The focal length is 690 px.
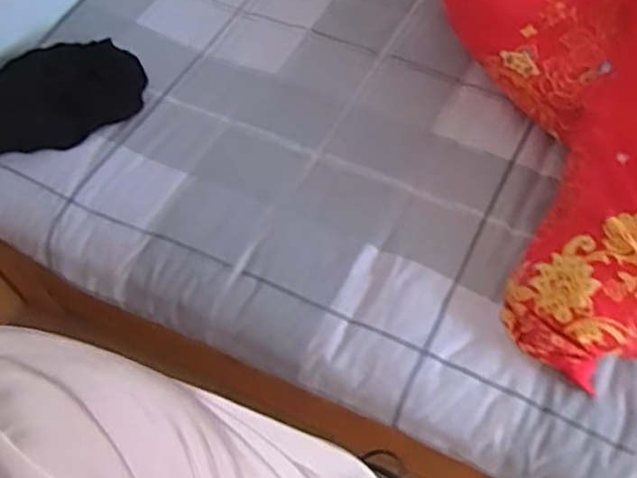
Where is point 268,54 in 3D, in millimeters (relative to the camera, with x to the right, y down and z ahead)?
(-97, -358, 1338)

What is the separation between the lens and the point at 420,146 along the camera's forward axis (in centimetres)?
123.6

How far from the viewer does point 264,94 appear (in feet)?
4.23

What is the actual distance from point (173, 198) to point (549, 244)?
622 mm

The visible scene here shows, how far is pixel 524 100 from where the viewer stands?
1.18 meters

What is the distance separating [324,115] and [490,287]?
1.460 ft

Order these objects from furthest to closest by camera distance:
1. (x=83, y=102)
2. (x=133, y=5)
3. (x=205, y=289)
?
(x=133, y=5) → (x=83, y=102) → (x=205, y=289)

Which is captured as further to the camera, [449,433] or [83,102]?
[83,102]

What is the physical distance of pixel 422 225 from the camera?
1.15 metres

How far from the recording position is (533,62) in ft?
3.78

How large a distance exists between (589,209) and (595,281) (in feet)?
0.37

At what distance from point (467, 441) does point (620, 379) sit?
0.787ft

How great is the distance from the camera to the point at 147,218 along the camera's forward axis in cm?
115.9

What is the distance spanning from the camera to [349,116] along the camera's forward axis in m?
1.27

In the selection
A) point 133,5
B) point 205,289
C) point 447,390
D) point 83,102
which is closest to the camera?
point 447,390

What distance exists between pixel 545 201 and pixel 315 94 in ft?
1.52

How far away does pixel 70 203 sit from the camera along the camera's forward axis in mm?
1167

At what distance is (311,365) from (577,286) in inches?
16.16

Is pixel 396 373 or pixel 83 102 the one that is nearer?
pixel 396 373

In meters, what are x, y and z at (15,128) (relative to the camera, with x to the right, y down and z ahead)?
(-0.518, -0.189, 1.199)

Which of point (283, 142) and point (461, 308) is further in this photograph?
point (283, 142)

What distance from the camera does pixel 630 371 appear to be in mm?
990

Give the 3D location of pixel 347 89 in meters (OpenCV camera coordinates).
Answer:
(0.056, -0.282, 1.299)
